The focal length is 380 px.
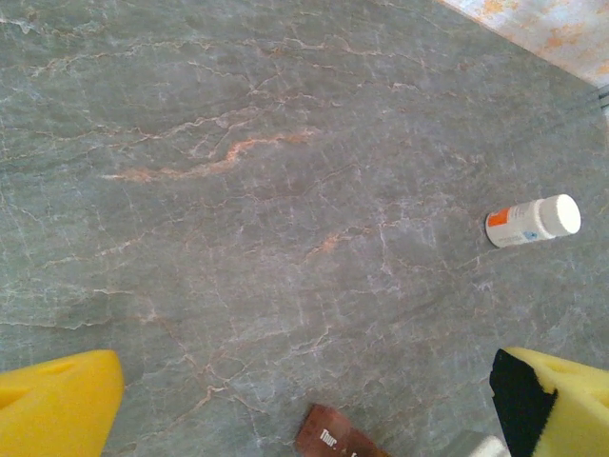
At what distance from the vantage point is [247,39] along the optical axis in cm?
33.9

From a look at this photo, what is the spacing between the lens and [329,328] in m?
0.317

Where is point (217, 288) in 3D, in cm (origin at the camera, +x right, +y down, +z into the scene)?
(-6.2, 4.4, 28.1)

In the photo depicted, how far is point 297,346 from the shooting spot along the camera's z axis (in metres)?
0.300

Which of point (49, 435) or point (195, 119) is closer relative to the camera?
point (49, 435)

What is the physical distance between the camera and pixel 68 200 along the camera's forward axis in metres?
0.247

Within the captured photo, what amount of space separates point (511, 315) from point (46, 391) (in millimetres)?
467

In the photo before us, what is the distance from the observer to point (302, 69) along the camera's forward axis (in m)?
0.361

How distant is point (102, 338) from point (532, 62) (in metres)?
0.675

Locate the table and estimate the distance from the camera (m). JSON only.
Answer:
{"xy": [238, 238], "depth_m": 0.296}

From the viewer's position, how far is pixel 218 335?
0.274 meters

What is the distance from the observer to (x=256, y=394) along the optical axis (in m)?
0.278

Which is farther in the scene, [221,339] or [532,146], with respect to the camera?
[532,146]

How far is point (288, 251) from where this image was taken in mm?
314

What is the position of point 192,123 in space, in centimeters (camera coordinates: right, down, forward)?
(-8.6, -8.5, 29.8)

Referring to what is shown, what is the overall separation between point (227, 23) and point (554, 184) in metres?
0.485

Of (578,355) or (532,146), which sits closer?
(578,355)

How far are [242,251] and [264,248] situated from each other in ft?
0.061
